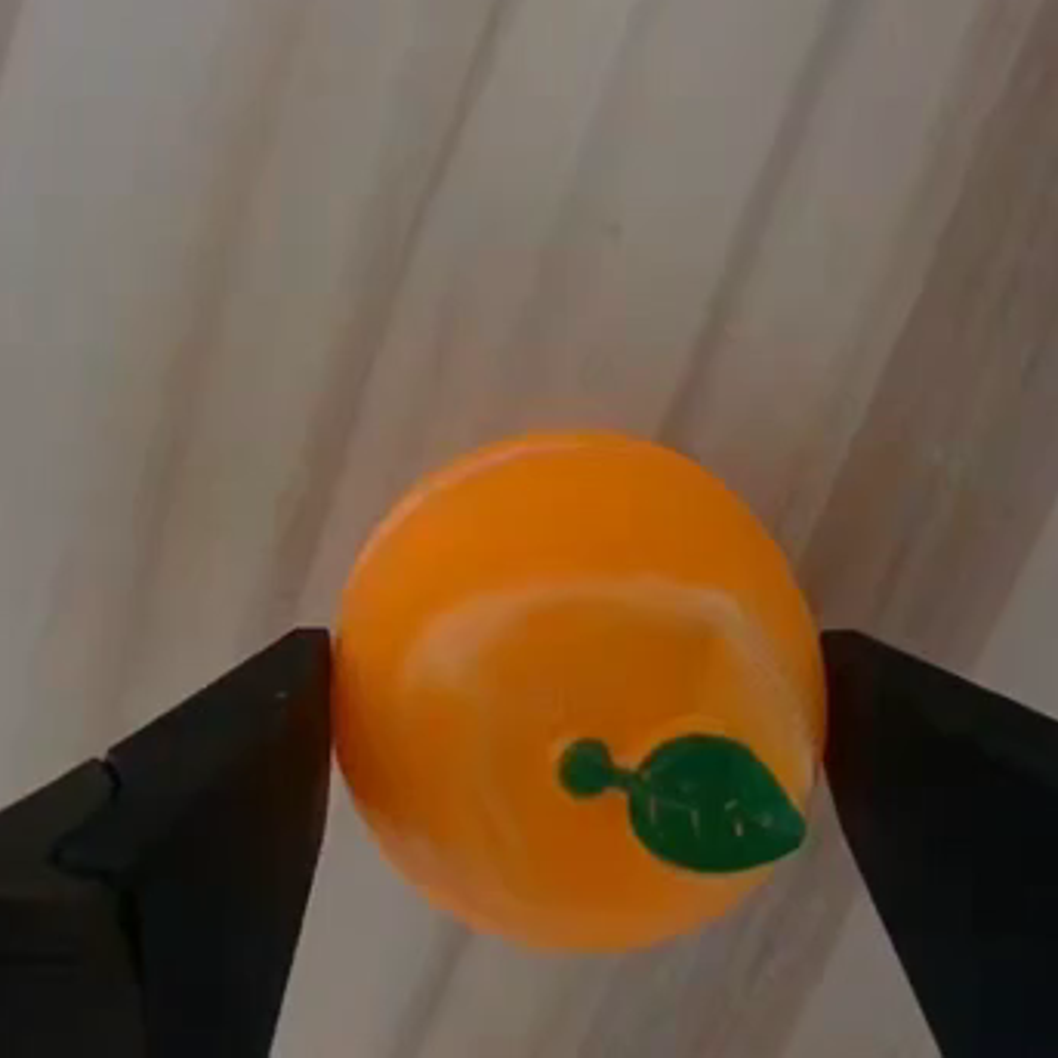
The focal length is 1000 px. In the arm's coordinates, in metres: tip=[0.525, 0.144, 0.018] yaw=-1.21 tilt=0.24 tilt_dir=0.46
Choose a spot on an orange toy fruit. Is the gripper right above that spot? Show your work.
Orange toy fruit: at (569, 689)
Where the gripper would land: (577, 687)
Offset right in the image: about -0.002 m
Offset up in the image: about 0.007 m
Image right, in the arm's axes = (cos(yaw), sin(yaw)) = (cos(-1.21), sin(-1.21)) = (0.353, -0.936)
Image up, in the arm's axes = (-sin(yaw), cos(yaw)) = (0.936, 0.353)
Move = offset right * image right + offset up * image up = -0.002 * (0.353, -0.936) + 0.007 * (0.936, 0.353) = (0.006, 0.004) m
Target = tip + move = (0.525, 0.144) + (0.006, 0.004) = (0.531, 0.148) m
Length of the move = sqrt(0.006^2 + 0.004^2) = 0.007 m
Lined up (within 0.02 m)? 0.007 < 0.02, so yes
